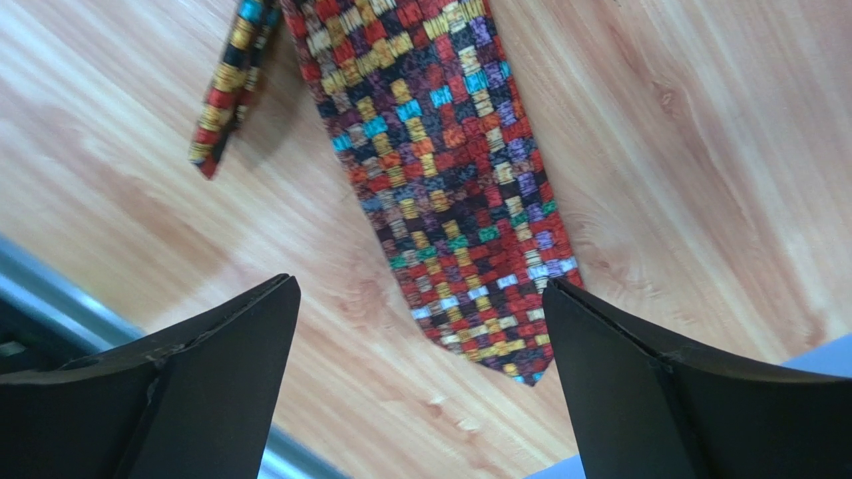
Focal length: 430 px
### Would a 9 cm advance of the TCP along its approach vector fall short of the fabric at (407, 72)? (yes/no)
No

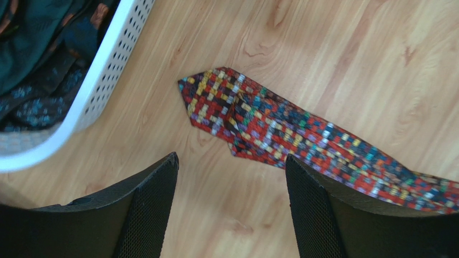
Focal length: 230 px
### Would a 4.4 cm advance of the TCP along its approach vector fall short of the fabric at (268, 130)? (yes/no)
Yes

